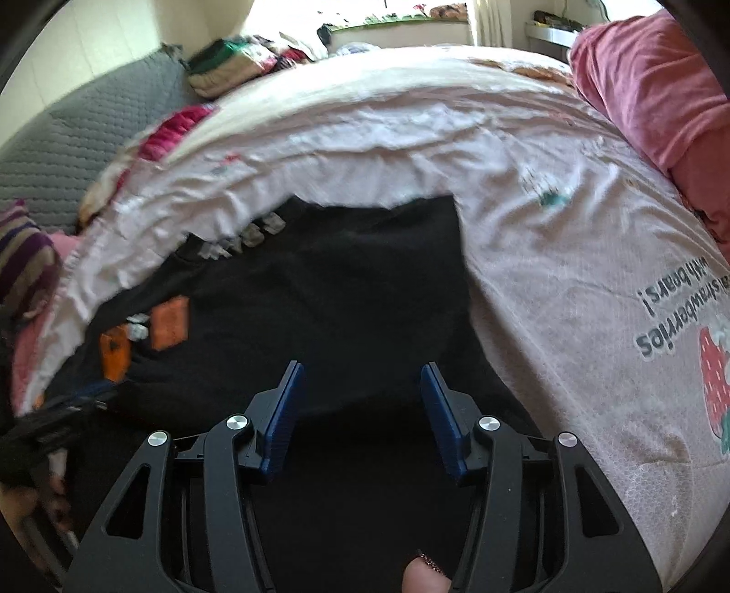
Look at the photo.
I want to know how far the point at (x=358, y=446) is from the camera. 0.128 m.
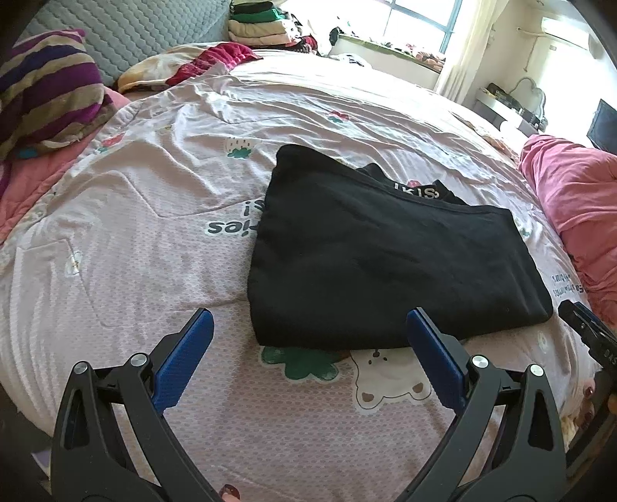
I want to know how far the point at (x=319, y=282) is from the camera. 0.176 m.
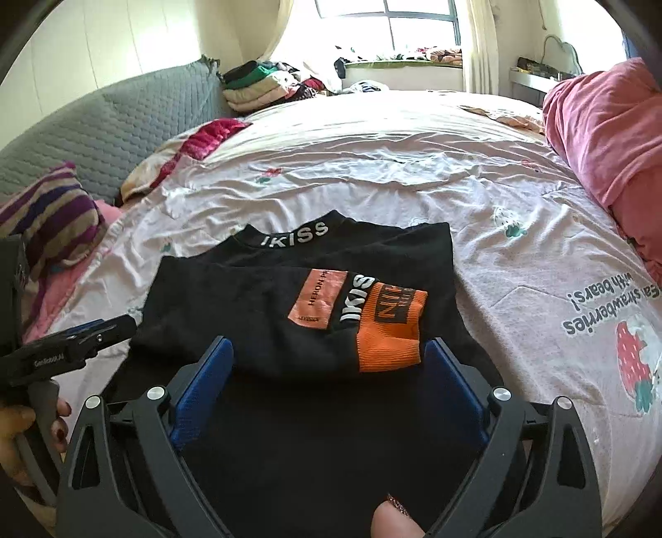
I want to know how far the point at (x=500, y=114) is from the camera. 0.691 m.
